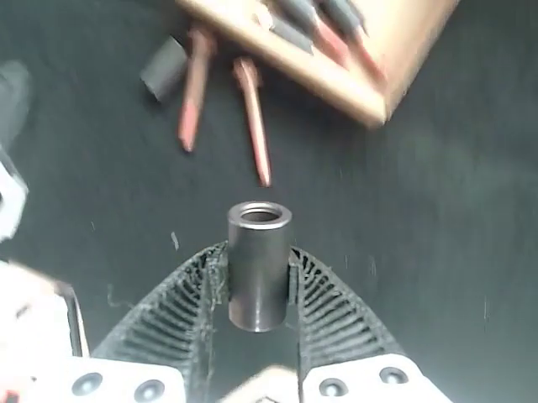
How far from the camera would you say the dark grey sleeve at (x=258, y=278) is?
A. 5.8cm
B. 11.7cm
B
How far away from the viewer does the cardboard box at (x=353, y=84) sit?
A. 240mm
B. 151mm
A
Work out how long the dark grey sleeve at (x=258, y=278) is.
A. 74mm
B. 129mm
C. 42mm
C
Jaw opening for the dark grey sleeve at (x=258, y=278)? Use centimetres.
1.9cm
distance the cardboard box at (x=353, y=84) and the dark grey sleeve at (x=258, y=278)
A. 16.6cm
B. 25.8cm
A
